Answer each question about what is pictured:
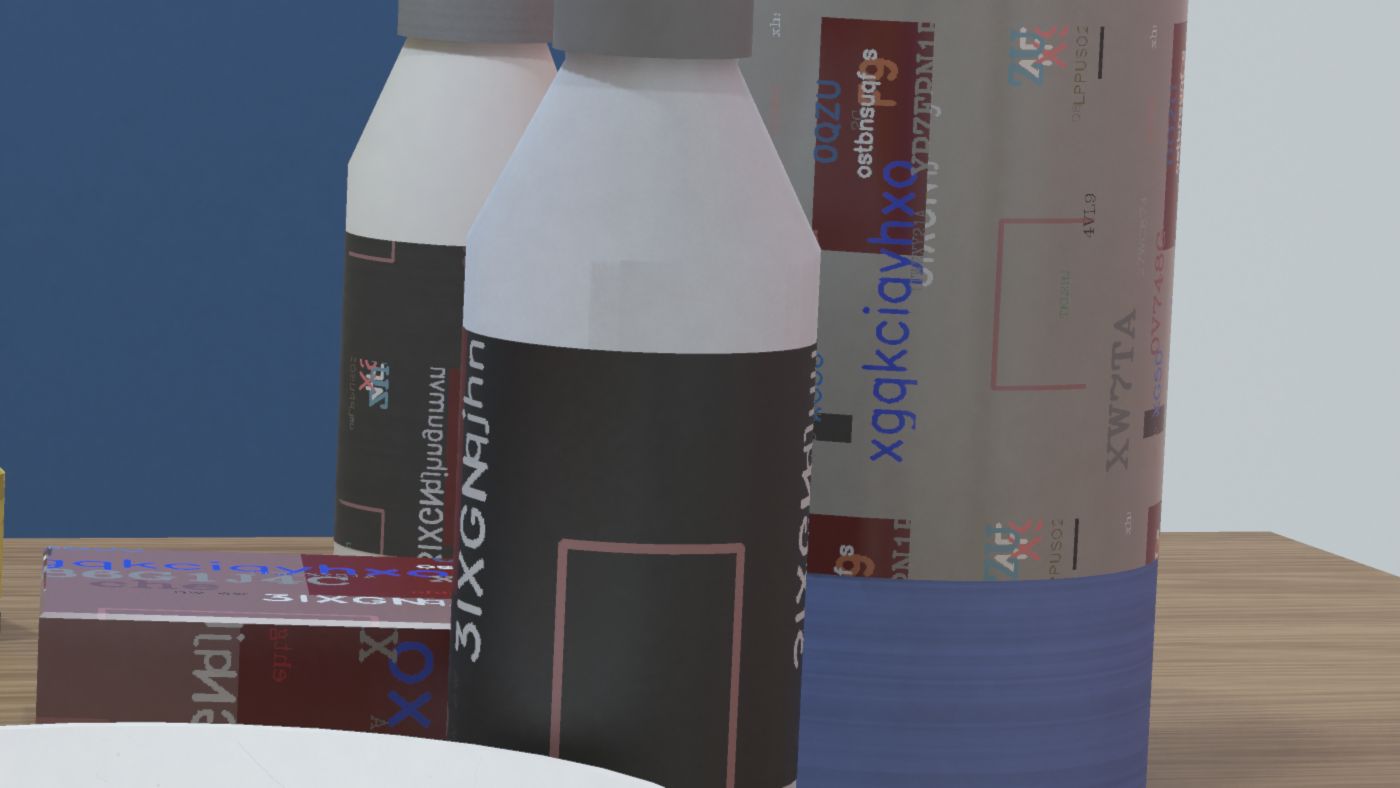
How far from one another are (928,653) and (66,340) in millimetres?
649

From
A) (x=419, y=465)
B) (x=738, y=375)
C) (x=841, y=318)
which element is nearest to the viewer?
(x=738, y=375)

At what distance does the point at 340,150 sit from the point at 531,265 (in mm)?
707

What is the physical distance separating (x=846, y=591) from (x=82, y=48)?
0.646 metres

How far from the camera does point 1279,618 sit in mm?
1231

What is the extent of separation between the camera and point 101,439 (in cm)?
161.0

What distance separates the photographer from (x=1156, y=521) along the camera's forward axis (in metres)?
1.018

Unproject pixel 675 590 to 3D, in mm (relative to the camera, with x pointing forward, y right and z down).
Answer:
(920, -4, 29)

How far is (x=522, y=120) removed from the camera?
45.41 inches

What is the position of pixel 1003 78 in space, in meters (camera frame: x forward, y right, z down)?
(0.978, 0.048, -0.050)

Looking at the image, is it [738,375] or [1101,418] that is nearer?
[738,375]

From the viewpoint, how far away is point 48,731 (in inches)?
36.20

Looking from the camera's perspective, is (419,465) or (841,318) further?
(419,465)

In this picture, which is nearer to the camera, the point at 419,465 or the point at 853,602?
the point at 853,602

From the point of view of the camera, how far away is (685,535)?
0.919 metres

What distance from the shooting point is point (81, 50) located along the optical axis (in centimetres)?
159.5

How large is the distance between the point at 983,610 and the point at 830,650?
0.025 meters

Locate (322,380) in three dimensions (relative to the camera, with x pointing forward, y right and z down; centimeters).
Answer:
(162.8, -9.9, -0.4)

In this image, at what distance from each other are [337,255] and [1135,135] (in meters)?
0.651

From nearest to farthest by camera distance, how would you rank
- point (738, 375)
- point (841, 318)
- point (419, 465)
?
point (738, 375) → point (841, 318) → point (419, 465)

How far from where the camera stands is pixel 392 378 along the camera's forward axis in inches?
45.48

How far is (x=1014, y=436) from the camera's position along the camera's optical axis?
3.237 feet

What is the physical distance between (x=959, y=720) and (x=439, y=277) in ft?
0.647
